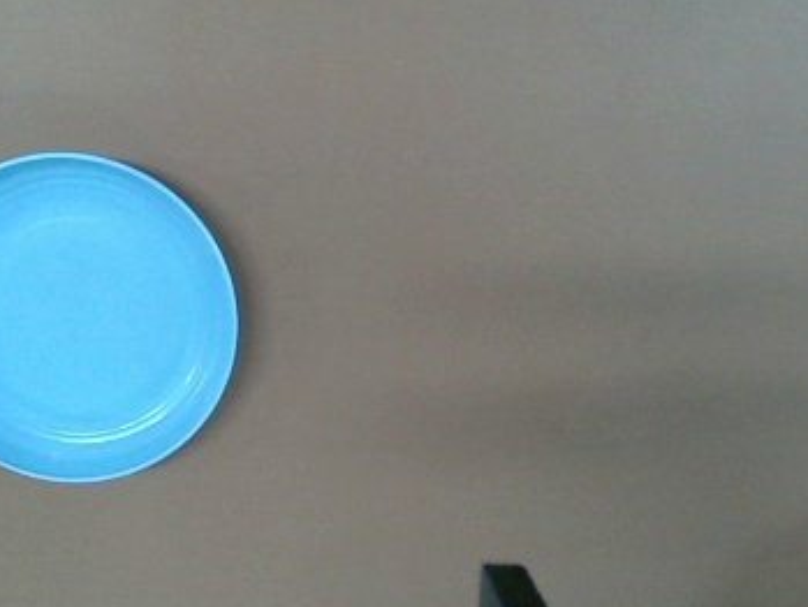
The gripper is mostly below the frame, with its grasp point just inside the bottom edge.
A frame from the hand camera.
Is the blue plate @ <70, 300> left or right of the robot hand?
left
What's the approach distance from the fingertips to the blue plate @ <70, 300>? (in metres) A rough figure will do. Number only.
0.38
